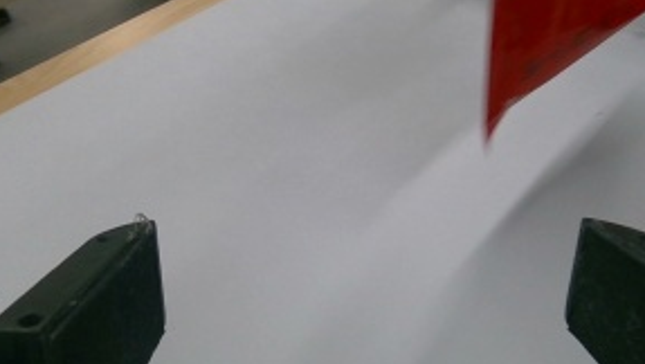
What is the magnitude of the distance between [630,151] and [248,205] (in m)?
0.22

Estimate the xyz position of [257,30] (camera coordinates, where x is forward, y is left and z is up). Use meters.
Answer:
(0.416, 0.055, 0.126)

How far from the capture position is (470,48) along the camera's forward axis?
37.1 centimetres

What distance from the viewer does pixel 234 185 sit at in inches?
11.31

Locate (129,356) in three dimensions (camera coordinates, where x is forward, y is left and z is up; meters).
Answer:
(0.081, 0.033, -0.030)

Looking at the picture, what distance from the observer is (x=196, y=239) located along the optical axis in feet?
0.86

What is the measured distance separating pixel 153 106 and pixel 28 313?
30.6 cm

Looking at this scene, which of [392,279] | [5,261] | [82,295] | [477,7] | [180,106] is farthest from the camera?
[477,7]

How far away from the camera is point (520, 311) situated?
21.6 cm

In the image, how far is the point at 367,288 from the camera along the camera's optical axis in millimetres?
230

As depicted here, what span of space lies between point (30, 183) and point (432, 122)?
10.13 inches

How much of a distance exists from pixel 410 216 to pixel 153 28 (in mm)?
343

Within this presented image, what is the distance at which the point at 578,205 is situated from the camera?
255 mm

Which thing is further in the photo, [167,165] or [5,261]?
[167,165]

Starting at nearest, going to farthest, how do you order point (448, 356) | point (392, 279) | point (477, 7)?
point (448, 356)
point (392, 279)
point (477, 7)

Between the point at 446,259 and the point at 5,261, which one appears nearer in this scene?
the point at 446,259

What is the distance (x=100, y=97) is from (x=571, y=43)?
31.3 centimetres

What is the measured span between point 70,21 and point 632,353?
2088 millimetres

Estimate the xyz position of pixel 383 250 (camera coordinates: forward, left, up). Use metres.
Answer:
(0.245, -0.030, -0.035)

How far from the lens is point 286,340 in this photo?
0.21 meters

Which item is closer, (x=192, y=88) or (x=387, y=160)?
(x=387, y=160)

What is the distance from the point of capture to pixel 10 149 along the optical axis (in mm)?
330

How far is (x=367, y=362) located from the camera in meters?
0.20
